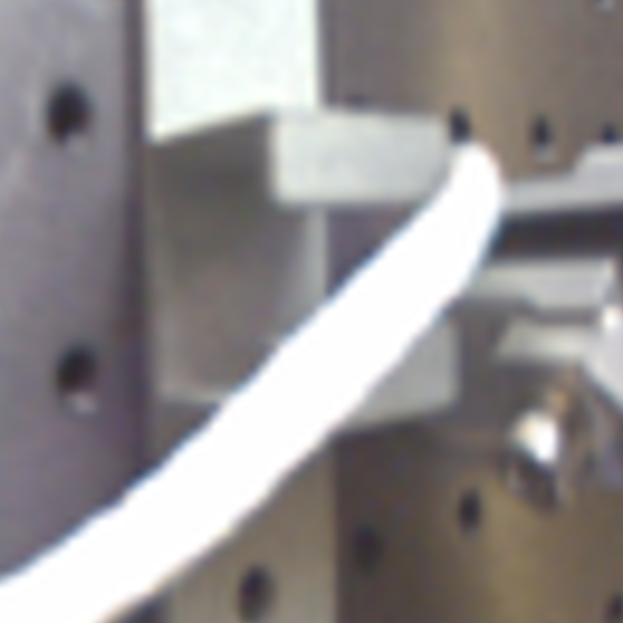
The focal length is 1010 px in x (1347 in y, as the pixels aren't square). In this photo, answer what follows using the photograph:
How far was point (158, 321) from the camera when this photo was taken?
0.129 meters

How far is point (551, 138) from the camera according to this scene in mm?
195

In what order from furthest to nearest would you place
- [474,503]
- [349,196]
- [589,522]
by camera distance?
1. [589,522]
2. [474,503]
3. [349,196]

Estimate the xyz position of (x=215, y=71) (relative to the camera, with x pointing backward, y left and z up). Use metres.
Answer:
(-0.135, 0.013, 0.025)

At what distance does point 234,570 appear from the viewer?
13.7 cm

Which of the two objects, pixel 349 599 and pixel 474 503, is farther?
pixel 474 503

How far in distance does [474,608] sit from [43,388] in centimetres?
9.0

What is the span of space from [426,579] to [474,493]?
0.66 inches

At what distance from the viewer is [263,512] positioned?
0.141m

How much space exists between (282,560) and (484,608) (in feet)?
0.174

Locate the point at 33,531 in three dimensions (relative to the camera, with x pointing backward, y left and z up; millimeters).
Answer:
(-121, 34, -21)

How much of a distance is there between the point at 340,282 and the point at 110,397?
4.2cm

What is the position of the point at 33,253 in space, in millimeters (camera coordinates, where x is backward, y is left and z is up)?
(-121, 34, 5)

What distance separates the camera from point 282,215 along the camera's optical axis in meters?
0.143

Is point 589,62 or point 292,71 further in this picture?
point 589,62

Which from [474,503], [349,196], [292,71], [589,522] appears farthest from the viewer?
[589,522]

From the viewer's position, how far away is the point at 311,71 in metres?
0.147

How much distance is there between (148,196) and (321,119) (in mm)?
27

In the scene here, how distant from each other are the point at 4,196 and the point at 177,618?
0.155 ft

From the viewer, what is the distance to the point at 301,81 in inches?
5.73

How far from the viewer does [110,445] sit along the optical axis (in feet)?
0.422

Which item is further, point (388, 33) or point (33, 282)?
point (388, 33)

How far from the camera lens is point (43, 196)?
0.122 metres
